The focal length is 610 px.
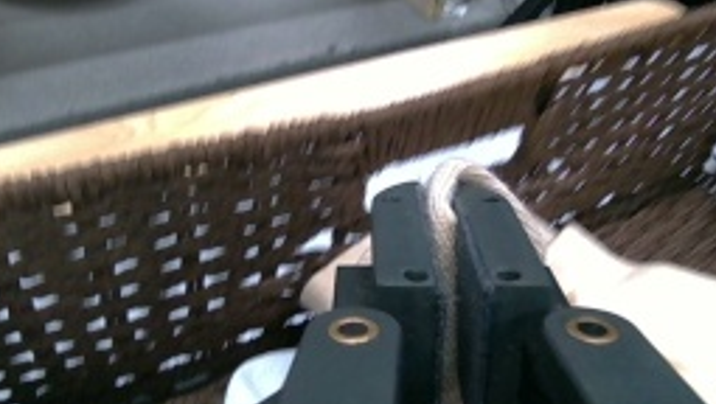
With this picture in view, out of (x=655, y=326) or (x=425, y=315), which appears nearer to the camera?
(x=425, y=315)

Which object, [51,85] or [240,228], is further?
[51,85]

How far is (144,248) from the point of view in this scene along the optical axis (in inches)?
7.81

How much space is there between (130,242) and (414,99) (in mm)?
108

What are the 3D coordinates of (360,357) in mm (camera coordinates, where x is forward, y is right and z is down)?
(67, 0, 17)

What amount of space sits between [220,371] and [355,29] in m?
1.53

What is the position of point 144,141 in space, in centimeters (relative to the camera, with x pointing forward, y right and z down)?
(39.3, -13.6, -3.9)

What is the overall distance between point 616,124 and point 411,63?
8.42 inches

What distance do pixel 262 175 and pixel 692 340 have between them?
0.19 metres

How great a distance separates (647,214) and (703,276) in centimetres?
4.4

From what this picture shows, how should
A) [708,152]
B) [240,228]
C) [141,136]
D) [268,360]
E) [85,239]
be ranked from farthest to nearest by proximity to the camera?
[141,136] > [708,152] > [268,360] > [240,228] > [85,239]

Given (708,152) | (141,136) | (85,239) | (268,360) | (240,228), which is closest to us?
(85,239)

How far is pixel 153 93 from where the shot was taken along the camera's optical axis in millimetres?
1434

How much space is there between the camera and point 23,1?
169.9 cm

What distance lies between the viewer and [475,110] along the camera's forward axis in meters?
0.23

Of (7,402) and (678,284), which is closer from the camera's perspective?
(7,402)

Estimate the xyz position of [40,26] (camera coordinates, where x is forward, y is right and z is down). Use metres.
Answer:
(1.613, -0.834, -0.462)

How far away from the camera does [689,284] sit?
0.28m

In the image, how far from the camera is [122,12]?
5.534 feet

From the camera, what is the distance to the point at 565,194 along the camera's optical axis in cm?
28.8

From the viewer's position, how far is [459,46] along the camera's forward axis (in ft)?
1.60

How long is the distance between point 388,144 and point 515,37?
0.33 metres

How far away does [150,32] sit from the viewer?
161.9 centimetres
